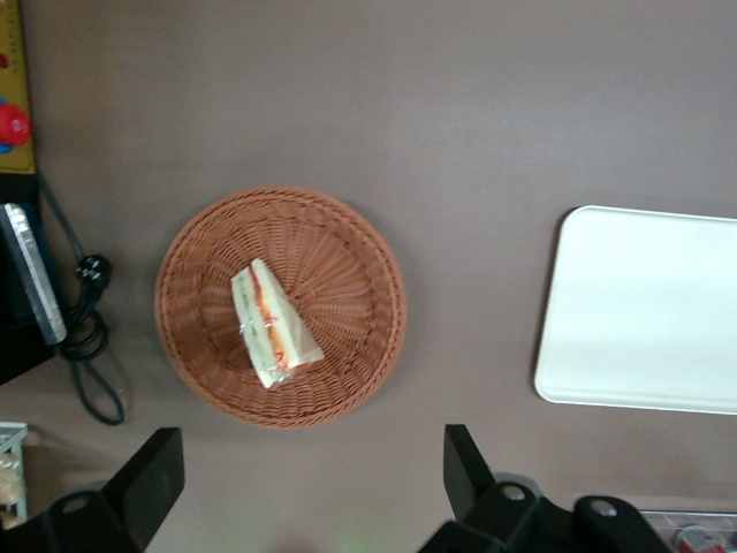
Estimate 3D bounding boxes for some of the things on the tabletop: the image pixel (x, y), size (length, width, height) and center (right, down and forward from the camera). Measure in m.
1. black power cord: [88, 336], [0.312, 0.081, 0.030], [-0.352, 0.034, 0.556] m

